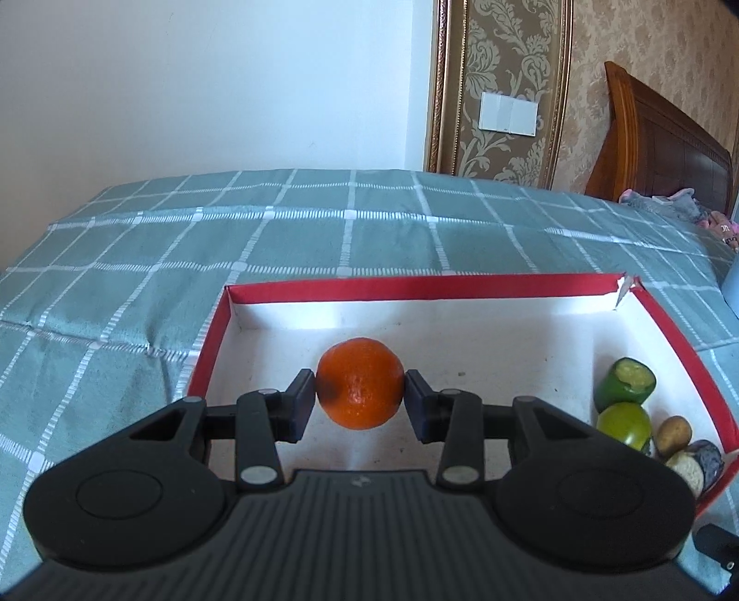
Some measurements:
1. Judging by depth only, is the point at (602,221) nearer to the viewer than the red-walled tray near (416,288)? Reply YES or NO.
NO.
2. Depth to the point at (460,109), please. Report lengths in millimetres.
639 mm.
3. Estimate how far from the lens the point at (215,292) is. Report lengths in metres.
0.252 m.
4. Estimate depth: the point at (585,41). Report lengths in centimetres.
62.1 cm.
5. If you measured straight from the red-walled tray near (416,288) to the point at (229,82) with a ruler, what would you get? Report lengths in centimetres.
62.9 cm.
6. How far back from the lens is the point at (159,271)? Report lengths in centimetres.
27.3 cm.
